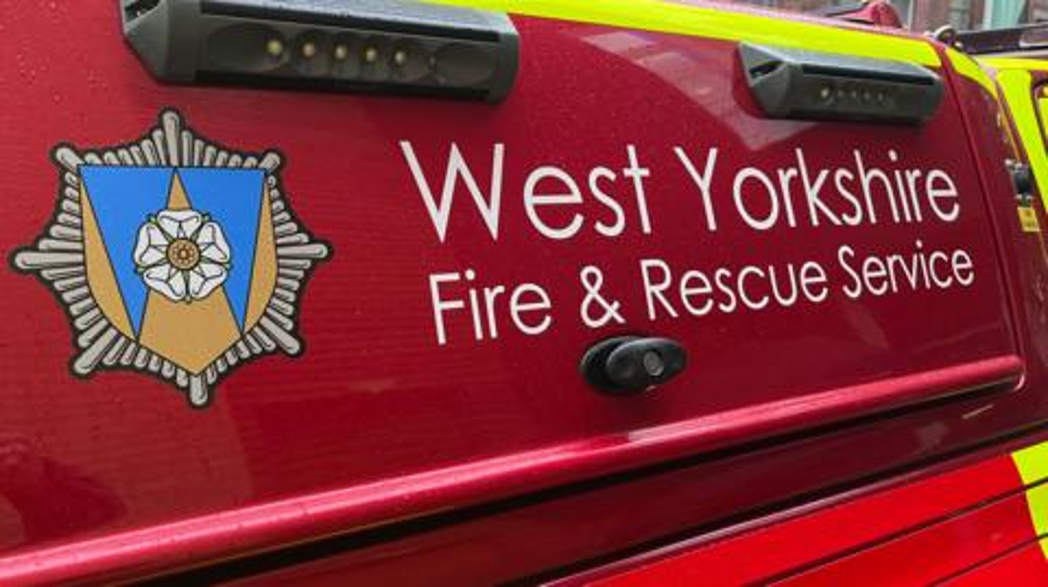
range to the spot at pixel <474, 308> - 2.07 m
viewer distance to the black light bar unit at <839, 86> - 2.55 m
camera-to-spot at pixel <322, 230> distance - 1.95 m
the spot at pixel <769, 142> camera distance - 2.44 m
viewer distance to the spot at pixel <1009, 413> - 2.77 m
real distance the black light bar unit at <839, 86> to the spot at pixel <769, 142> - 0.19 m
